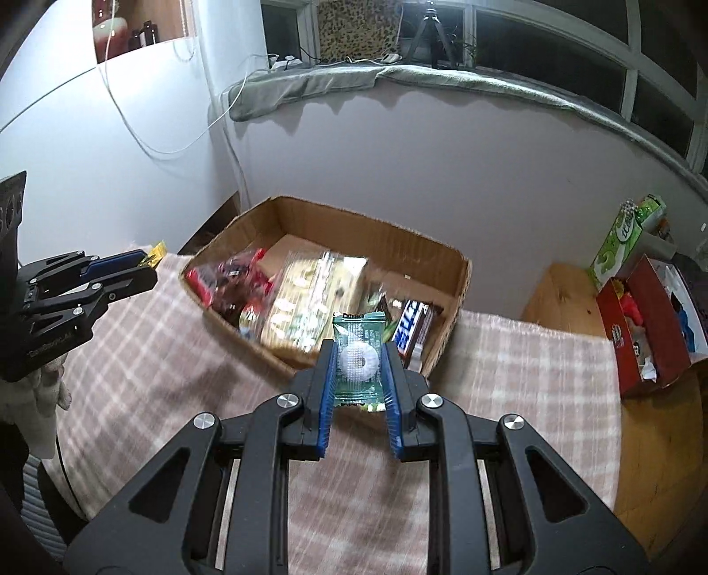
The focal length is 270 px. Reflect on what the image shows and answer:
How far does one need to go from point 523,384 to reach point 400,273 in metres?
0.176

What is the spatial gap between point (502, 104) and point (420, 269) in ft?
1.424

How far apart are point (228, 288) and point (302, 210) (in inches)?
5.54

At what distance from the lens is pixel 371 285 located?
294 millimetres

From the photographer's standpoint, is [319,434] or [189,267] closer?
[319,434]

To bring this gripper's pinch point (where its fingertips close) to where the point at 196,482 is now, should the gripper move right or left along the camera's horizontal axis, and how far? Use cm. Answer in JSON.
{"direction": "left", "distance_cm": 3.8}

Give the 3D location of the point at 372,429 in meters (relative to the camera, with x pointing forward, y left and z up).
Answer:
(0.197, -0.014, -0.122)

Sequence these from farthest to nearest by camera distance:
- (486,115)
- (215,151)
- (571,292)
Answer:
(215,151) → (571,292) → (486,115)

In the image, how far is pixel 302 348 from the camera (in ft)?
0.699

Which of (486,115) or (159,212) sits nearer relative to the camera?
(486,115)

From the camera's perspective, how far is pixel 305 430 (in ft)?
0.230

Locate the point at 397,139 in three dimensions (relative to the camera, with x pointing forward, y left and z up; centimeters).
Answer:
(54.2, -9.3, 31.0)

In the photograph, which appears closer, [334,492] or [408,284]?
[334,492]

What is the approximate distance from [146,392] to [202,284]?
5.93 inches

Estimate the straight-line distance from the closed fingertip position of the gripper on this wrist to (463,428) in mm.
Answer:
70

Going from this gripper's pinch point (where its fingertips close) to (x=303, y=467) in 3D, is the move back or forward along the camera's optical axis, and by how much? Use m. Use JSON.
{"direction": "forward", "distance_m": 0.049}

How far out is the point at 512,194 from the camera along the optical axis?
542 millimetres

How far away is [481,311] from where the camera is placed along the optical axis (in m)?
0.853

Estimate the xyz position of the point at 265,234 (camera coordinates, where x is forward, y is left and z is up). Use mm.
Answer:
(345, 119, 59)

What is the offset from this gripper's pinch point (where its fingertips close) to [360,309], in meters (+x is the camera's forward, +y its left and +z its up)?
(0.111, -0.004, 0.010)

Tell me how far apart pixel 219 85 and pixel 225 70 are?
5.3cm

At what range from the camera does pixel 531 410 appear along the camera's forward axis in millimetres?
187

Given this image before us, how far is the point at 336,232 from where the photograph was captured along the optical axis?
1.041 ft

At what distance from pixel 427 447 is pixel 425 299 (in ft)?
0.711

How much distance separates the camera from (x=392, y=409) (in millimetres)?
80

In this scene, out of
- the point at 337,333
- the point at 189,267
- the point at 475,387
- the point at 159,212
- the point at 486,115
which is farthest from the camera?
the point at 159,212

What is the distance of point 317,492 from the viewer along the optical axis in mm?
163
